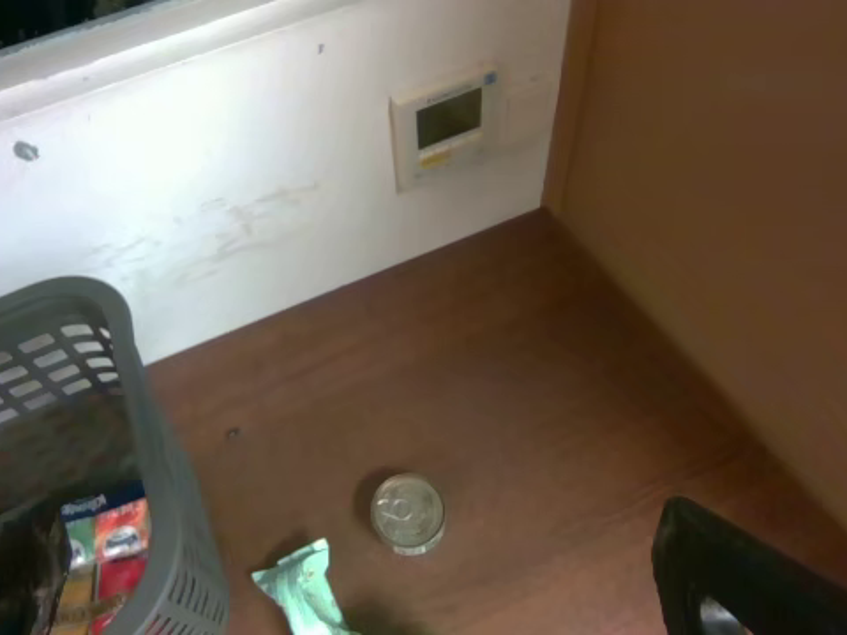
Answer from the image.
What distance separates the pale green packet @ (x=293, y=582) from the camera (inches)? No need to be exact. Approximately 21 inches.
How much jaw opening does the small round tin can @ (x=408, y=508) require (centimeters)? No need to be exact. I'd say 7 centimeters.
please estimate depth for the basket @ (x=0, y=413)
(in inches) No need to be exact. Close to 21 inches.
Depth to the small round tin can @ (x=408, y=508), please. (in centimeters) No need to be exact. Its depth is about 58 centimeters.
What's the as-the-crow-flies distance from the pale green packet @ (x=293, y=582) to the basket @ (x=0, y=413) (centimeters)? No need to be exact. roughly 31 centimeters
